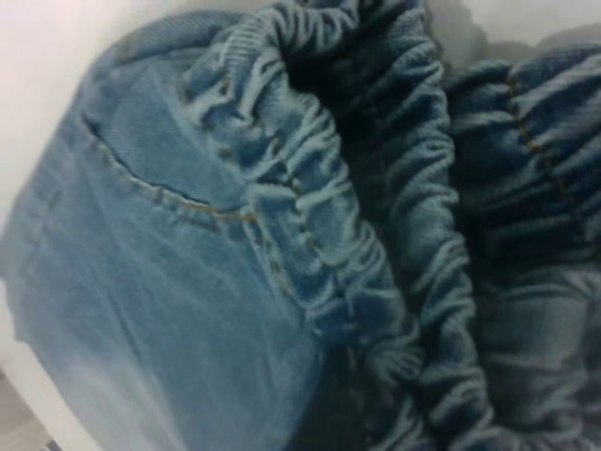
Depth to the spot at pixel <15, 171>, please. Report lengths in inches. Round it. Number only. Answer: 14
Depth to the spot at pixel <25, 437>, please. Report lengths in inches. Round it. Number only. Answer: 38
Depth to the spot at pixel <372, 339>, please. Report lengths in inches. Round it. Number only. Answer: 5
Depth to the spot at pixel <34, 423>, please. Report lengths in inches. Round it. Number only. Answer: 38
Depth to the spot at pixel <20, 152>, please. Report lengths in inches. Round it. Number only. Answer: 13
